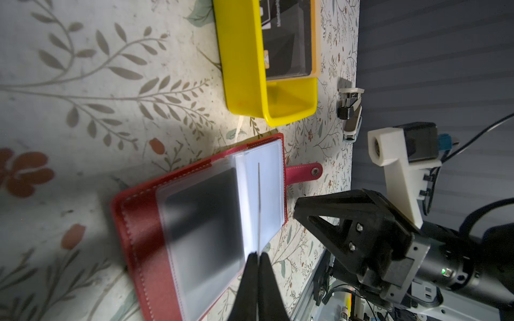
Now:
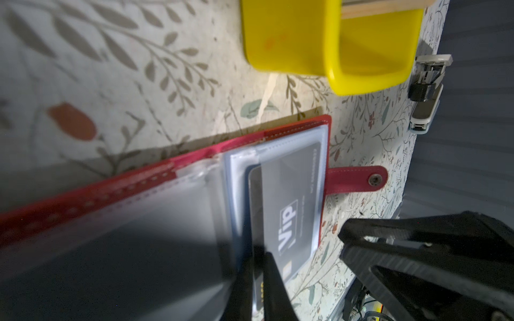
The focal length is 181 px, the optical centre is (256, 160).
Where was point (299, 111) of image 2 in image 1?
[258, 133]
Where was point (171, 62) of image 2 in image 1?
[194, 115]
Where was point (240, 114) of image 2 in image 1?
[225, 138]
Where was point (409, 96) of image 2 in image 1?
[338, 116]
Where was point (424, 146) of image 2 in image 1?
[360, 152]
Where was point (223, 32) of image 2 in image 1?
[215, 97]
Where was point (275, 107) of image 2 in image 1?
[244, 132]
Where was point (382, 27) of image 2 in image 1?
[298, 85]
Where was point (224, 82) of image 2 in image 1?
[217, 122]
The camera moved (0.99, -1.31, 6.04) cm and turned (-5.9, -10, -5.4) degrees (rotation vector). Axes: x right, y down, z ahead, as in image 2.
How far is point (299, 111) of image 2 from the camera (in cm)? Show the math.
Same point in image 1: (258, 133)
Lens distortion: small
Corrected for the turn = (258, 133) rotated by (5.9, 10, 5.4) degrees = (294, 115)
Parallax in x = 294 − 299 = -5 px, too small to triangulate
Depth by eye ≈ 10.4 cm
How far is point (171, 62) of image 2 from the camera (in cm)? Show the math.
Same point in image 1: (194, 115)
Lens distortion: small, but non-square pixels can throw off triangulation
Depth by eye ≈ 5.5 cm
